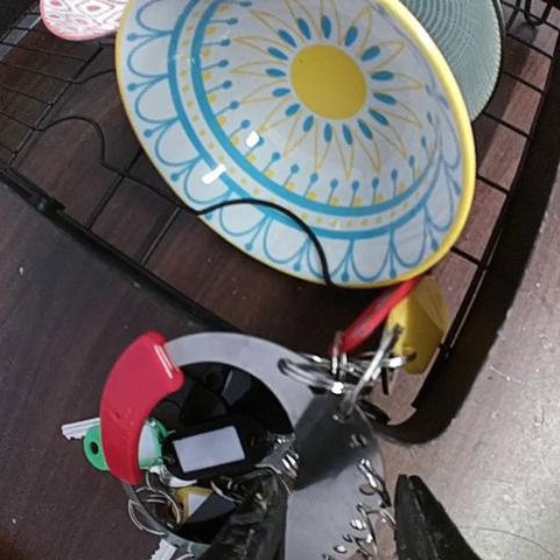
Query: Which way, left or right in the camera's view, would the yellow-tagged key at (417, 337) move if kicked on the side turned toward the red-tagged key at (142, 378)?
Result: Right.
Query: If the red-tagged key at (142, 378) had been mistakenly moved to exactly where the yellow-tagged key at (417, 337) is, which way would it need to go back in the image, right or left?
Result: Left.
